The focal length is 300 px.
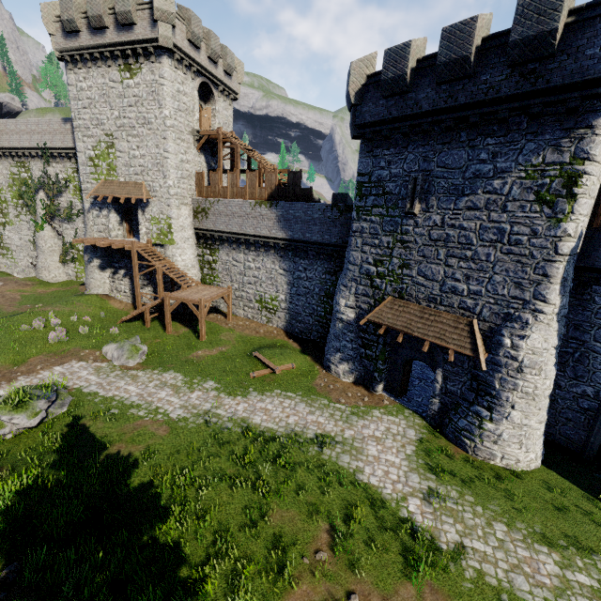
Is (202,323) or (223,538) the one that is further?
(202,323)

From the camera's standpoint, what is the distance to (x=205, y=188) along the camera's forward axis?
2622cm

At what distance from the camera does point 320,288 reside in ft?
72.2

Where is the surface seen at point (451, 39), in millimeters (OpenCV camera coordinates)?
(5752, -9946, 11469)

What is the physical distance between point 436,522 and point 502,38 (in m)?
17.2

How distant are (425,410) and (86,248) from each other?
30.9 meters

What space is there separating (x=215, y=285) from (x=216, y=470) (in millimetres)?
18651

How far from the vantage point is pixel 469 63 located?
1126 cm

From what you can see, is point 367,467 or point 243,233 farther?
point 243,233

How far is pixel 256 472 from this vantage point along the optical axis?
11.8 meters

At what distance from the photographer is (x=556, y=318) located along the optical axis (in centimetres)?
1157

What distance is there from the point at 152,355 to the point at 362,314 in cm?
1388

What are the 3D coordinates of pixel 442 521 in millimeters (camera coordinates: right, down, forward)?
(4882, 7589, 10312)

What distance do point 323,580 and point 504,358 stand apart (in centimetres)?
1024

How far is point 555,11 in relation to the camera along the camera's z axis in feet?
30.6

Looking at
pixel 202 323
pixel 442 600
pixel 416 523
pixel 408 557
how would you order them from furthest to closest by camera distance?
pixel 202 323 > pixel 416 523 > pixel 408 557 > pixel 442 600

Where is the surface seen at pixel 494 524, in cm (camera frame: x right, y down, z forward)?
(666, 770, 1033)

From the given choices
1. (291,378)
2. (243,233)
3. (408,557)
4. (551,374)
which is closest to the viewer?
(408,557)

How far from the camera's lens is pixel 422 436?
47.0 ft

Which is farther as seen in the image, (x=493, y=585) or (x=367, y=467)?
(x=367, y=467)

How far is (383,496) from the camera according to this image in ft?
36.4

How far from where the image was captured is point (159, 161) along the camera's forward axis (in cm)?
2389

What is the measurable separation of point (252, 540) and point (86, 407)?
10.8 m
